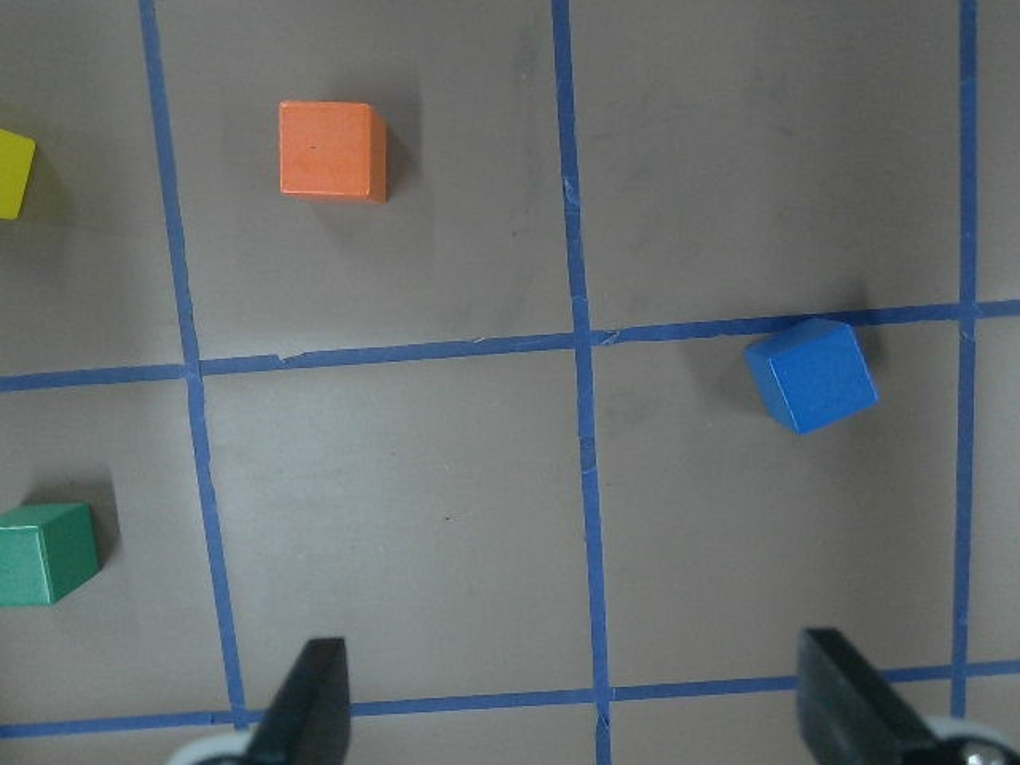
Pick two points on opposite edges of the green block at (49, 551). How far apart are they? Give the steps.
Real span ≈ 6.1 cm
Edge pixels: (49, 506), (49, 603)
Apparent span = 603 - 506 = 97 px
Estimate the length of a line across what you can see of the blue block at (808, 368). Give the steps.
Real span ≈ 6.1 cm
Edge pixels: (792, 328), (831, 422)
Apparent span = sqrt((831 - 792)^2 + (422 - 328)^2) = 102 px
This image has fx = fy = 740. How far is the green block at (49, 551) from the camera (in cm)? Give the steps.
Distance from the camera = focal length * real span / apparent span = 740 * 6.1 / 97 = 46.5 cm
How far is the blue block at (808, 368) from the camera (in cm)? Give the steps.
Distance from the camera = focal length * real span / apparent span = 740 * 6.1 / 102 = 44.3 cm
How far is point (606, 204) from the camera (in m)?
0.45
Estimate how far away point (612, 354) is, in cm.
46.1
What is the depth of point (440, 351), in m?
0.46
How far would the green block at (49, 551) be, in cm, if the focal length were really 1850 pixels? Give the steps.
Distance from the camera = focal length * real span / apparent span = 1850 * 6.1 / 97 = 116.3 cm
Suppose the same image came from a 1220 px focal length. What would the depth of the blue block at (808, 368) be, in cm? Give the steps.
Distance from the camera = focal length * real span / apparent span = 1220 * 6.1 / 102 = 73.0 cm
